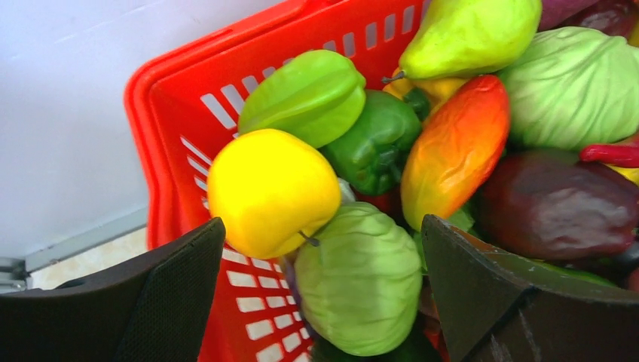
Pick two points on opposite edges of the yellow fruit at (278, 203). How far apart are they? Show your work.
Real span ≈ 7.2 cm
Edge pixels: (228, 143), (308, 239)
Span in pixels = √((308 − 228)² + (239 − 143)²) = 125 px
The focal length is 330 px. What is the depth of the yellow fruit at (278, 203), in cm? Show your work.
Distance = focal length × real span ÷ span in pixels = 330 × 7.2 ÷ 125 = 19.0 cm
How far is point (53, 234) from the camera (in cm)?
41.0
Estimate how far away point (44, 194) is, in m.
0.34
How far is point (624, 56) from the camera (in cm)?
20.4
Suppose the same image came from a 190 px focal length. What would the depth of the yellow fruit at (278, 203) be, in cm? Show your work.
Distance = focal length × real span ÷ span in pixels = 190 × 7.2 ÷ 125 = 10.9 cm
